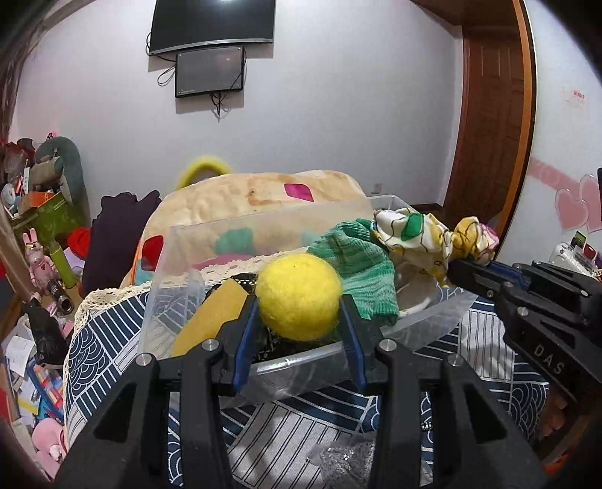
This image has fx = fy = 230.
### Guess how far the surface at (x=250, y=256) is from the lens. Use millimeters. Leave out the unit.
247

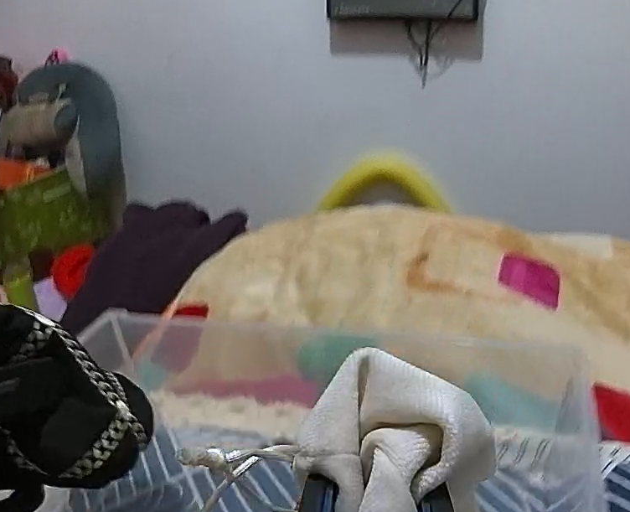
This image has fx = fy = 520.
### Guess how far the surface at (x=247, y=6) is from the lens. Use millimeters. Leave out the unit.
1402

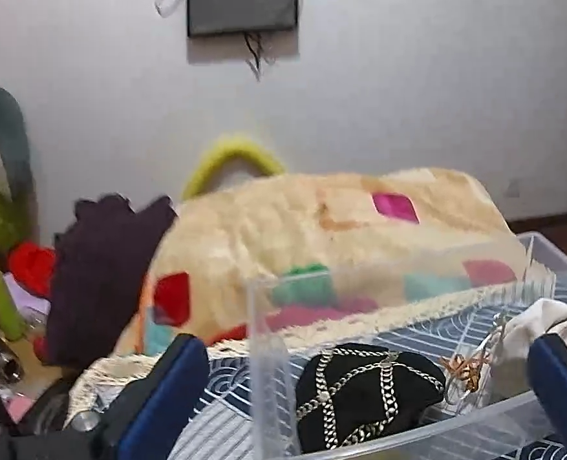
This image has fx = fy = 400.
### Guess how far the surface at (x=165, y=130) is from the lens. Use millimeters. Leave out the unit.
1443

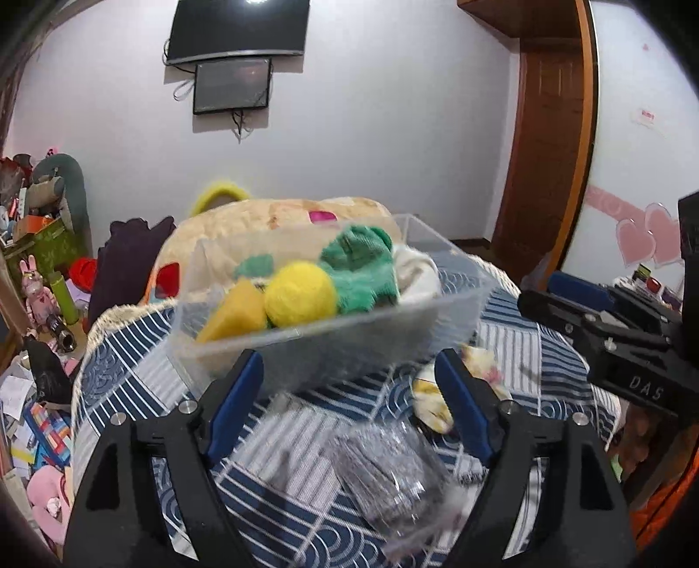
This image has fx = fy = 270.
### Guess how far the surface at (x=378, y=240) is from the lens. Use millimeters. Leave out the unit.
196

